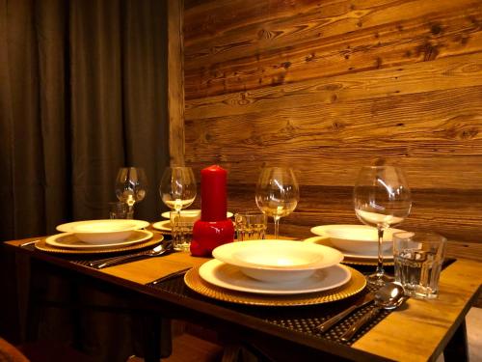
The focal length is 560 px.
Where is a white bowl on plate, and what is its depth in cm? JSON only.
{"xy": [278, 259], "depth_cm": 108.3}
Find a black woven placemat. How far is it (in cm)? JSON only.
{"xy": [300, 313], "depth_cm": 89.5}
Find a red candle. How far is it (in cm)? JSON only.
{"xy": [212, 213], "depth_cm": 126.8}
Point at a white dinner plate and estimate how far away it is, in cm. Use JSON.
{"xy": [263, 288], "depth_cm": 93.9}
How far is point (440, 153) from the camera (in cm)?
160.1
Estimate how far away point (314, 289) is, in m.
0.921
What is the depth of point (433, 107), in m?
1.609
